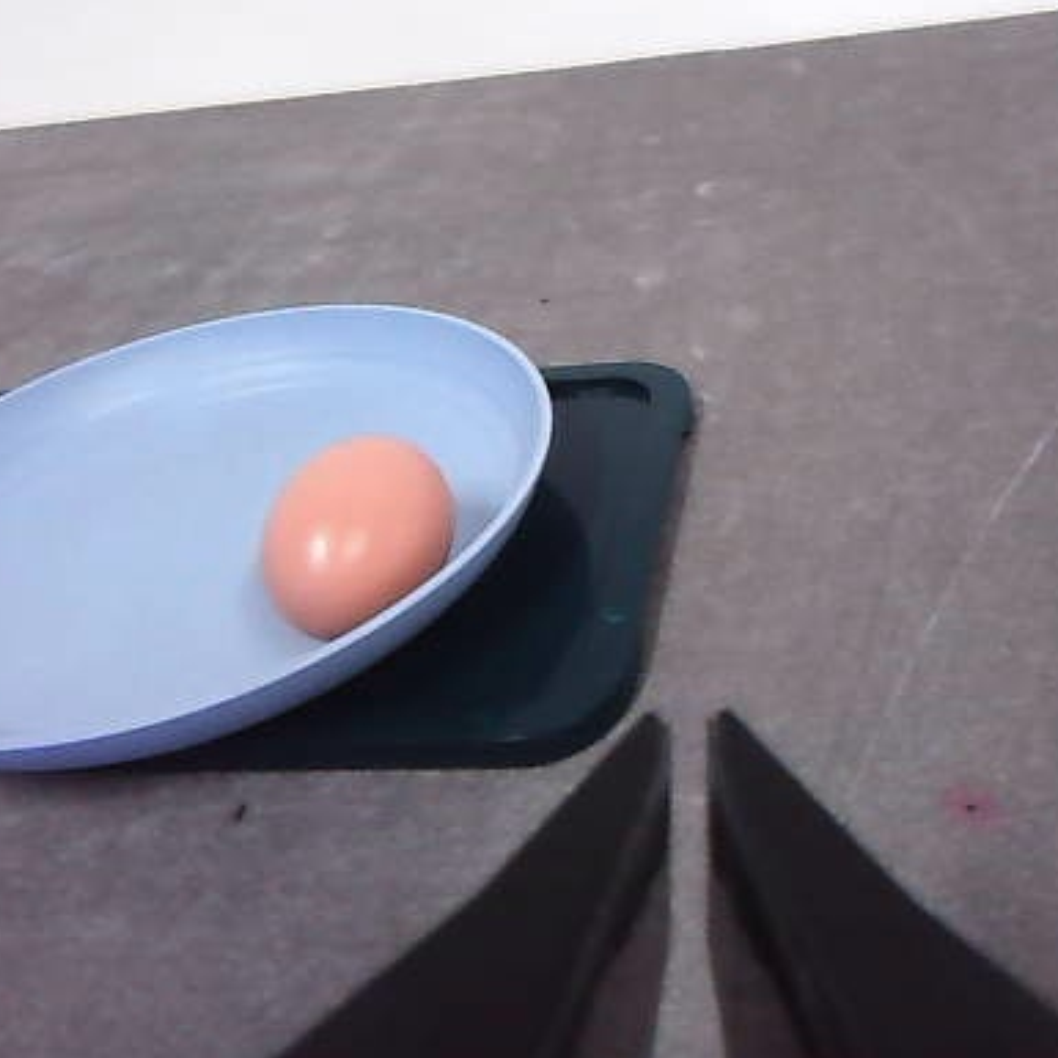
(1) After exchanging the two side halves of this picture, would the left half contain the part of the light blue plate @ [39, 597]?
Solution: No.
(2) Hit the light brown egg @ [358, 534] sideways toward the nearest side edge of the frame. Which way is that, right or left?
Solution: Left.
